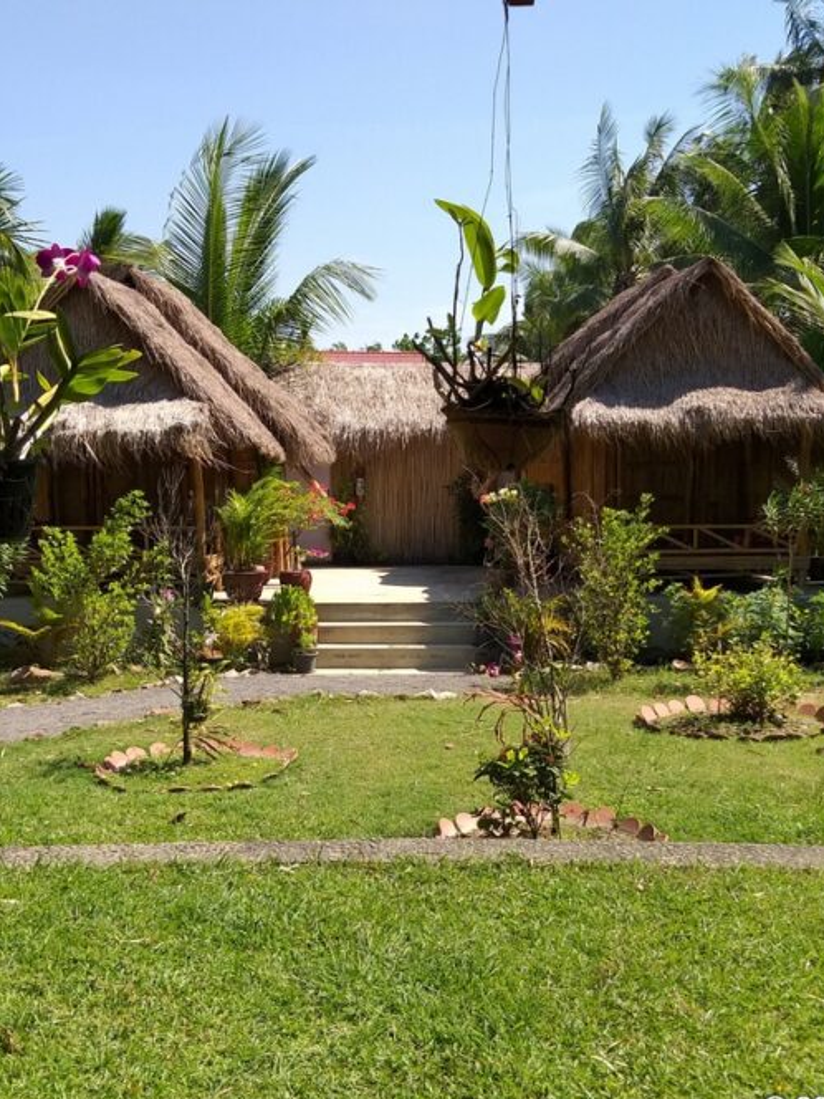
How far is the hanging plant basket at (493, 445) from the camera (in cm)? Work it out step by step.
Opposite edges: (444, 414), (556, 424)
Physical span ≈ 35.9 cm
Apparent span = √((556 - 444)² + (424 - 414)²) = 112 px
Focal length ≈ 1180 px
Depth = focal length · physical span / apparent span = 1180 · 35.9 / 112 = 378.2 cm
